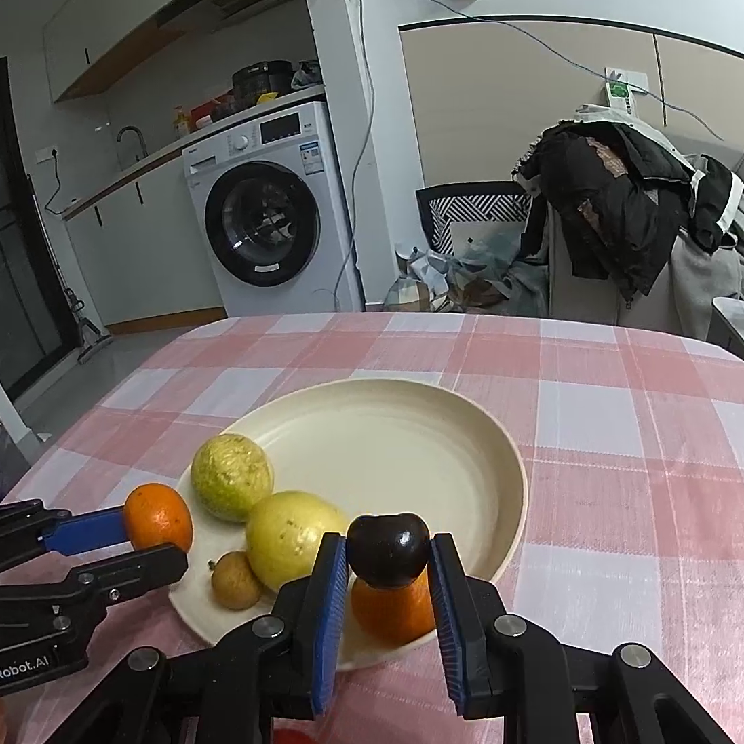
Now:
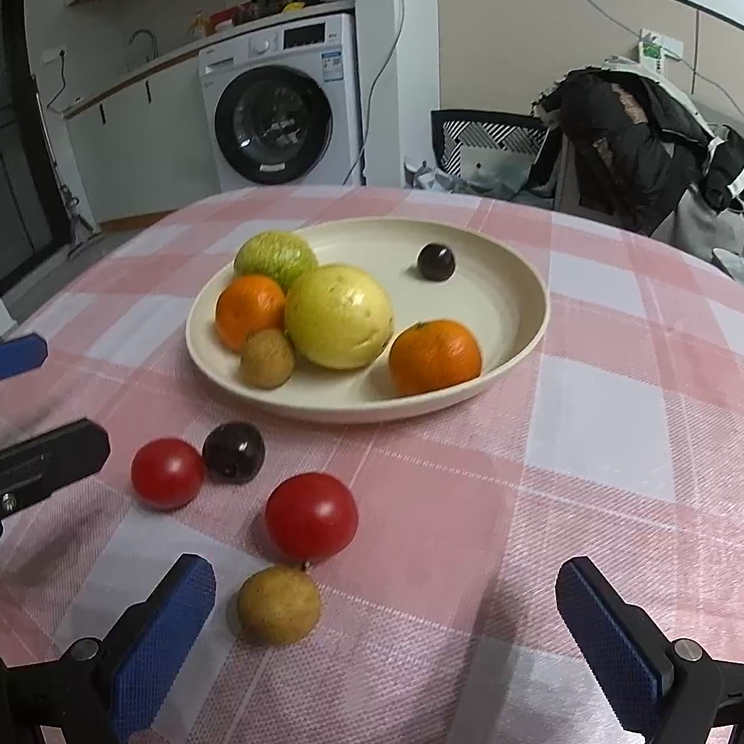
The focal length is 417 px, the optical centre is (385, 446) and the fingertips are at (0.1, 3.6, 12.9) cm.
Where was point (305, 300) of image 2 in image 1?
[259, 542]
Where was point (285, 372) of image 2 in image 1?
[251, 598]
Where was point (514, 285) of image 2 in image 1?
[492, 456]
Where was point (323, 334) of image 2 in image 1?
[279, 575]
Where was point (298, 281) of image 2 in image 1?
[252, 511]
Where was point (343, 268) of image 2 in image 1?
[295, 499]
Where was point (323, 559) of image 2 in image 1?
out of view
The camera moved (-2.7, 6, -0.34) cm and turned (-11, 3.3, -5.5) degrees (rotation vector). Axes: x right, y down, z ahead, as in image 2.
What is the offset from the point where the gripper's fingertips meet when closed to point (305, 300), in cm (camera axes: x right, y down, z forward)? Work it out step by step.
In image 1: (259, 542)
Lens distortion: too large to triangulate
Depth by eye ≈ 15.7 cm
Right of the camera ≈ -3.2 cm
Down from the camera ≈ -5.8 cm
From the fingertips = (right, down, depth) - fingertips = (-3.2, -5.8, 15.7) - (0.1, 3.6, 12.9) = (-3.3, -9.4, 2.8) cm
Is that point where the fingertips would close? no
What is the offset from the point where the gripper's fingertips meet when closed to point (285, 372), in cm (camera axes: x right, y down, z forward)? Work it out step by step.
In image 1: (251, 598)
Lens distortion: too large to triangulate
Depth by eye ≈ 17.5 cm
Right of the camera ≈ -4.4 cm
Down from the camera ≈ -3.2 cm
From the fingertips = (right, down, depth) - fingertips = (-4.4, -3.2, 17.5) - (0.1, 3.6, 12.9) = (-4.5, -6.8, 4.6) cm
Is that point where the fingertips would close? no
